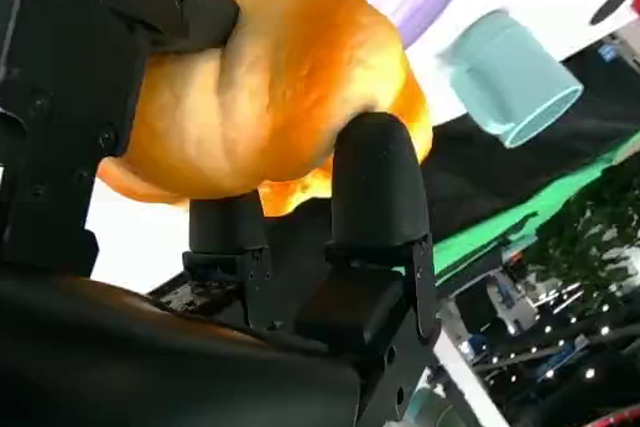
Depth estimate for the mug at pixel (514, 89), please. 15.2 inches
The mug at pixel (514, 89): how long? 4.4 inches
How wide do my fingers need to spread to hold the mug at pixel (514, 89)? 3.1 inches
